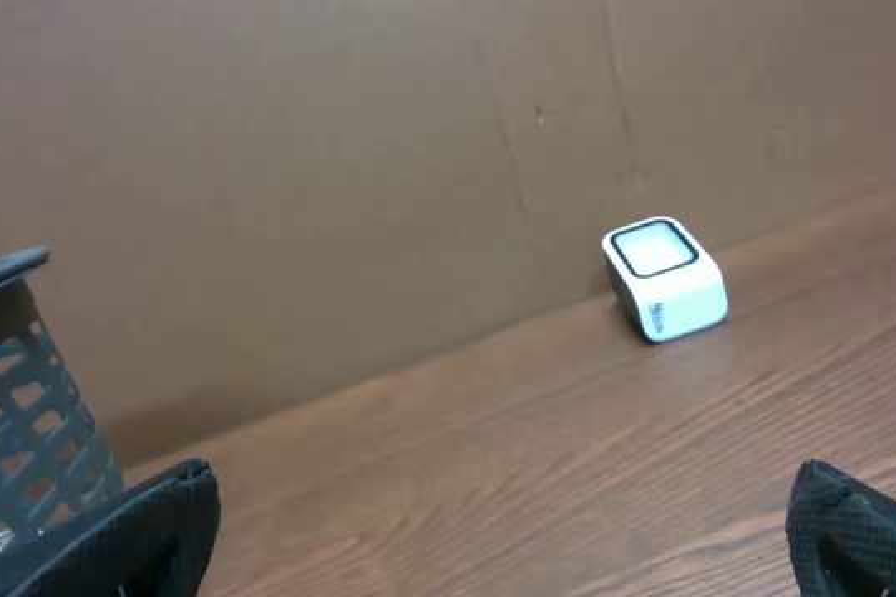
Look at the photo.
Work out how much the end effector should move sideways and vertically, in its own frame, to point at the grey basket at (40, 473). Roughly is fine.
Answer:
25cm to the left / 14cm down.
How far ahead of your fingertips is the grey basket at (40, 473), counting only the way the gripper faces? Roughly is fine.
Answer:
15cm.
